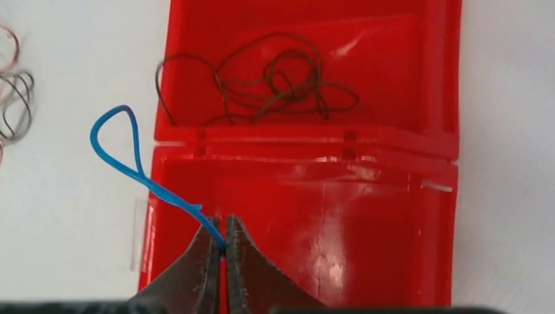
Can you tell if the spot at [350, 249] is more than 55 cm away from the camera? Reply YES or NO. NO.
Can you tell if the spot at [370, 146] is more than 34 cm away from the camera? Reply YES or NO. NO.
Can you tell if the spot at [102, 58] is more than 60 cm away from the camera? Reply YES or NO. NO.
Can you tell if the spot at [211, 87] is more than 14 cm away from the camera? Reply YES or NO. YES.
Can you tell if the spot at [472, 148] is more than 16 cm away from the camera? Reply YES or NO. YES.
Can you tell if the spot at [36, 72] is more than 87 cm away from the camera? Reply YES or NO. NO.
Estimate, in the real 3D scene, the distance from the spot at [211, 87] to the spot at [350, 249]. They're about 15.4 cm apart.
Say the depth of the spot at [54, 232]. I'd estimate 37.7 cm.
